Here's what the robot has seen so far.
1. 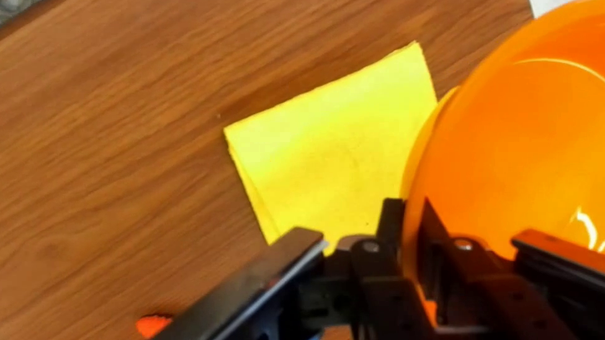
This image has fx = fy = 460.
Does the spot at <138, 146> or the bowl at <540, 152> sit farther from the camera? the spot at <138, 146>
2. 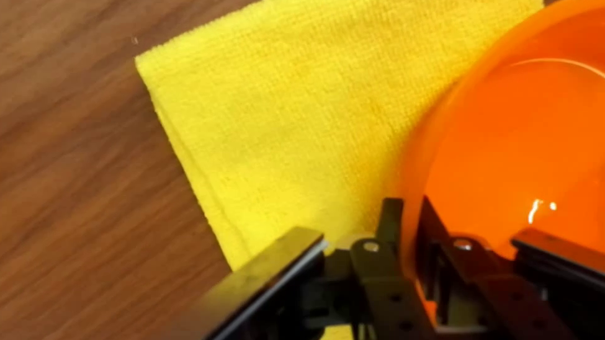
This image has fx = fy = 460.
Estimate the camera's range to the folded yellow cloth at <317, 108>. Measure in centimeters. about 17.3 centimeters
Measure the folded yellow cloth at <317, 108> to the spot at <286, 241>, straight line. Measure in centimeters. about 6.4 centimeters
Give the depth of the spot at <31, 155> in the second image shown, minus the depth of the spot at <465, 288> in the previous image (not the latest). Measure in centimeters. 6.8 centimeters
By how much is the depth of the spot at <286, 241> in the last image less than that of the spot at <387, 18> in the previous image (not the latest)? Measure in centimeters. 18.7 centimeters
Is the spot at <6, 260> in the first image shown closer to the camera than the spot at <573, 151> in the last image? no
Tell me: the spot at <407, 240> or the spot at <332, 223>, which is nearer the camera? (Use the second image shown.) the spot at <407, 240>
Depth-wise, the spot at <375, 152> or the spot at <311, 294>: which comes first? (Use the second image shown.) the spot at <311, 294>
